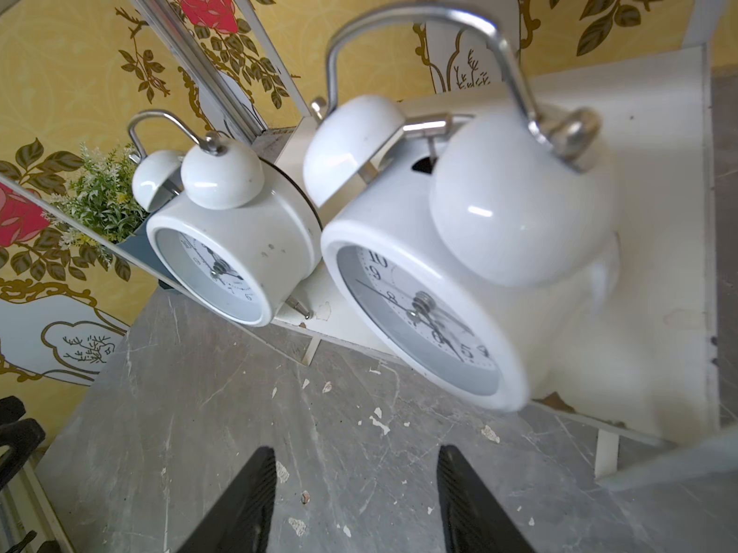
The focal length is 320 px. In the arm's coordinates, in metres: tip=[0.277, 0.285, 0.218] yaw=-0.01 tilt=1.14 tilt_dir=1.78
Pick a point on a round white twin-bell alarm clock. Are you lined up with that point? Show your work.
Round white twin-bell alarm clock: pixel (232, 223)
Going straight down, the gripper lands at: (464, 503)
Offset right in the picture ≈ -0.050 m
Offset up in the picture ≈ 0.093 m
Picture right, in the arm's axes = (cos(yaw), sin(yaw)) = (cos(-0.01), sin(-0.01)) = (1.000, -0.010)
Picture up, in the arm's axes = (-sin(yaw), cos(yaw)) = (0.010, 1.000)
Move = offset right × picture right + offset up × picture up = -0.050 × (1.000, -0.010) + 0.093 × (0.010, 1.000) = (-0.049, 0.093) m
New position = tip + move = (0.277, 0.285) + (-0.049, 0.093) = (0.228, 0.378) m
Distance to move = √((-0.049)² + 0.093²) = 0.105 m
Lined up (within 0.02 m)? 0.105 ≥ 0.02, so no
